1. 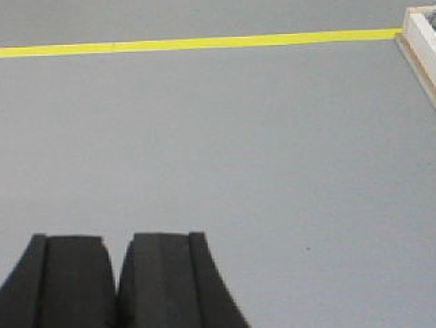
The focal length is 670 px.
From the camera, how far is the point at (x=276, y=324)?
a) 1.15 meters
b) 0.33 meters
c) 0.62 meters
a)
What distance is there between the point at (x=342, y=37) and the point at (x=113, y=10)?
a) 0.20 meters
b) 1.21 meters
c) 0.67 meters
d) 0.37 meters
c)
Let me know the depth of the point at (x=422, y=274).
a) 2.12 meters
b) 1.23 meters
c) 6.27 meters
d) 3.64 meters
b)
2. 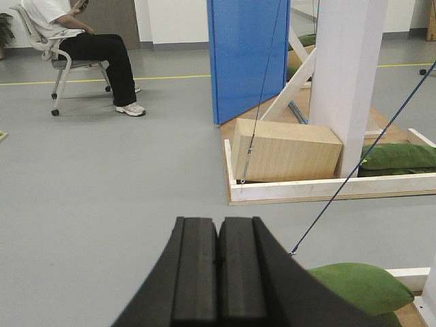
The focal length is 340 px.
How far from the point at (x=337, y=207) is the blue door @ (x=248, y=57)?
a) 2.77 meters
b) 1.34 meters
b)
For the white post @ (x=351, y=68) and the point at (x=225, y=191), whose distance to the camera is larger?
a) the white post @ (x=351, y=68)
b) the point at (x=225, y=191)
b)
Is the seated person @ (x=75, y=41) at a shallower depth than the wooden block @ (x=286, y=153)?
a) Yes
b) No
b)
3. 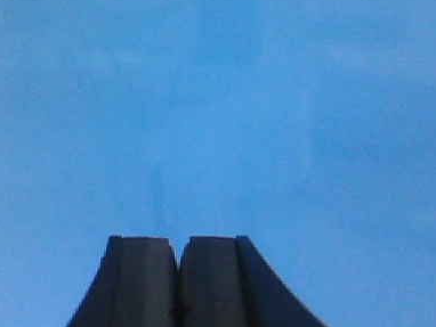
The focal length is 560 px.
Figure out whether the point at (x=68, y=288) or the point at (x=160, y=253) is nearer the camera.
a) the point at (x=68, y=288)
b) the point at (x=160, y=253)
b)
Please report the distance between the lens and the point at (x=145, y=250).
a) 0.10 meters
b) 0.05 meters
a)
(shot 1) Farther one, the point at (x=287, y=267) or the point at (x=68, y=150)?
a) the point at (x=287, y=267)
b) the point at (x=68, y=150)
b)
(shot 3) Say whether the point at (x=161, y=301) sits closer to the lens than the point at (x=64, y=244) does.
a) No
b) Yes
b)
